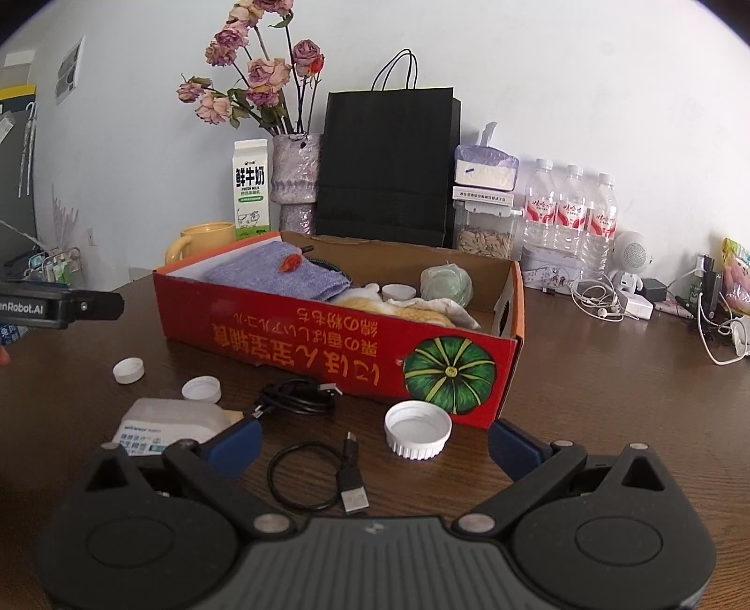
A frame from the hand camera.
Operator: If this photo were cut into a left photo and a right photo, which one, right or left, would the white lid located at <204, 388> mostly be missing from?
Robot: Right.
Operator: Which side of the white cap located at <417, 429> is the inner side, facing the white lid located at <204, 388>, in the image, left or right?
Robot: Left.
